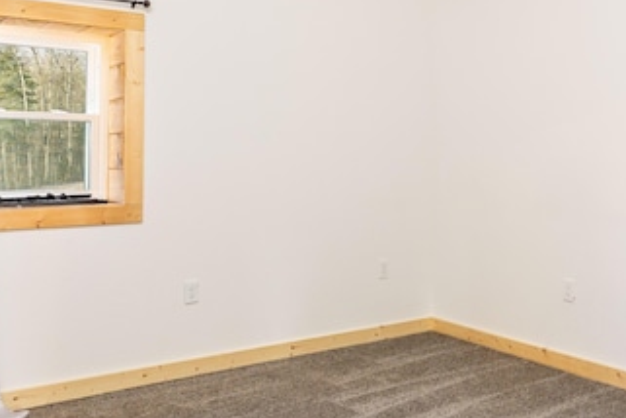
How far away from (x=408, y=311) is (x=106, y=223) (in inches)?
81.1

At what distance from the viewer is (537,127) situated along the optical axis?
12.8 ft

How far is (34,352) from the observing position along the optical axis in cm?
359

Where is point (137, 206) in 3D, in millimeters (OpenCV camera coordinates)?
(-889, -24, 3798)

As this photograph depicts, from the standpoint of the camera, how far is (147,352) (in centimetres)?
388

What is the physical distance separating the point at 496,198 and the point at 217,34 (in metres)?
1.92

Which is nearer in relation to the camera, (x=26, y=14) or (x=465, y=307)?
(x=26, y=14)

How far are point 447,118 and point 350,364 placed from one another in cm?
172

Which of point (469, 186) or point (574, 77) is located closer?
point (574, 77)

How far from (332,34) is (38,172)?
184 centimetres

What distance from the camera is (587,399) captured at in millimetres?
3298

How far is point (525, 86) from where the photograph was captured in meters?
3.95

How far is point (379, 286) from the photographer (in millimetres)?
4611

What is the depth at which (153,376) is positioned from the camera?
3.87 meters

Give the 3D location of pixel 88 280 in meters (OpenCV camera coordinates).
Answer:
(-1.09, 0.34, 3.71)

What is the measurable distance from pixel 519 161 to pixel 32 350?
274cm

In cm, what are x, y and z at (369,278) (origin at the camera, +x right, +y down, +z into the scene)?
(38, 45, 457)

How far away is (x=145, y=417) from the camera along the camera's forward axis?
339 centimetres

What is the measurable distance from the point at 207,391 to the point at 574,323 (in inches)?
77.5

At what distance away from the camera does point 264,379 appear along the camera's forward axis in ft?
12.6

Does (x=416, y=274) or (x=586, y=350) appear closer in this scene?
(x=586, y=350)
